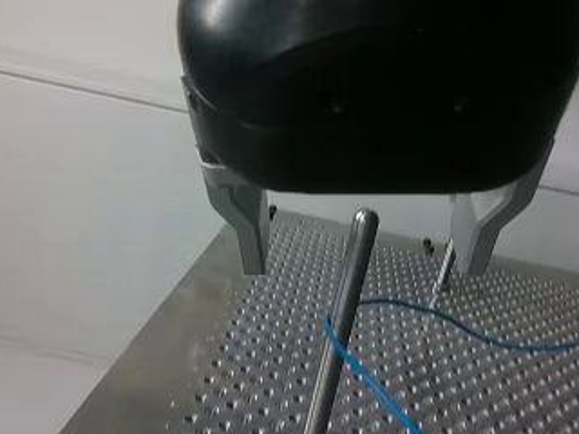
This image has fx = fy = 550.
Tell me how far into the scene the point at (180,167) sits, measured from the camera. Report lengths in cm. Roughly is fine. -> The point at (180,167) sits 123 centimetres from the camera.
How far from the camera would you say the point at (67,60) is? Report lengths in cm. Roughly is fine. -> Relative to the camera, the point at (67,60) sits at a depth of 143 centimetres.
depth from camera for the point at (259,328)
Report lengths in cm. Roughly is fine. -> Along the camera's viewing axis, the point at (259,328) is 44 centimetres out.
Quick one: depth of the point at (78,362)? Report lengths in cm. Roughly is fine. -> The range from the camera to the point at (78,362) is 145 centimetres.
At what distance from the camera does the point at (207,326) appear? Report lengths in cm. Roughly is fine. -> Looking through the camera, the point at (207,326) is about 43 centimetres away.
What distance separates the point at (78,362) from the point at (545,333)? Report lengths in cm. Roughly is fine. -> A straight line from the point at (78,362) to the point at (545,333) would be 125 centimetres long.
